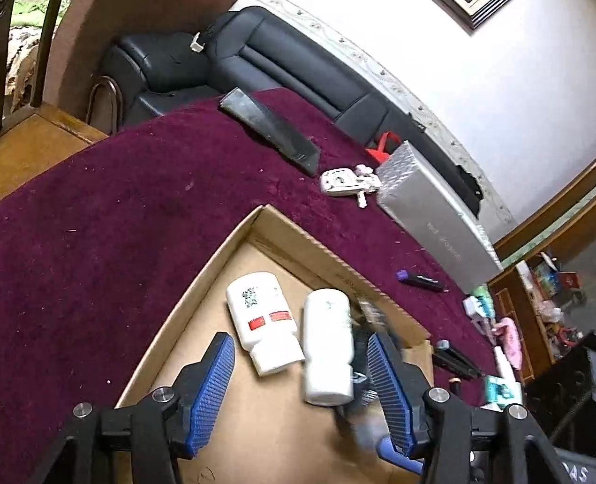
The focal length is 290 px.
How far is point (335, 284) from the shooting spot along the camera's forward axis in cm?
23.2

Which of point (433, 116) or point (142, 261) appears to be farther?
point (433, 116)

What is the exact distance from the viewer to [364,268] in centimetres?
32.0

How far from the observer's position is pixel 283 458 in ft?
0.425

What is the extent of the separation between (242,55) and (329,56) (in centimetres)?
42.5

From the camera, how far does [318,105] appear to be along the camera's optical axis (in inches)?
50.29

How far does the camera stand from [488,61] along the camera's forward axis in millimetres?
1126

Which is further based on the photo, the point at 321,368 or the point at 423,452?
the point at 321,368

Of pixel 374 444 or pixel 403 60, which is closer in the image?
pixel 374 444

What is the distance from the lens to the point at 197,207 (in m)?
0.211

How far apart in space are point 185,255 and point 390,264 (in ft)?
0.897

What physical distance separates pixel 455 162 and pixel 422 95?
45.9 cm

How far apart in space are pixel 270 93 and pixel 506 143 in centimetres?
163.0

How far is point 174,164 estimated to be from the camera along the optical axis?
8.64 inches

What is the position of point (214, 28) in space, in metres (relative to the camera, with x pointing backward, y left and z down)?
(-1.109, 0.415, -1.082)

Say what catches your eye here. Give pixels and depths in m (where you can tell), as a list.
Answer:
- black phone (269,129): 0.353 m
- shallow cardboard box (222,258)
- small white pill bottle (261,319): 0.157 m
- purple-tipped marker (421,279): 0.385 m
- taller white bottle (327,348): 0.171 m
- white key fob (344,180): 0.393 m

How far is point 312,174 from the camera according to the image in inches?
14.54

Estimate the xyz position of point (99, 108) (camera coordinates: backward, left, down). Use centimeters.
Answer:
(-90.1, 82.8, -58.5)
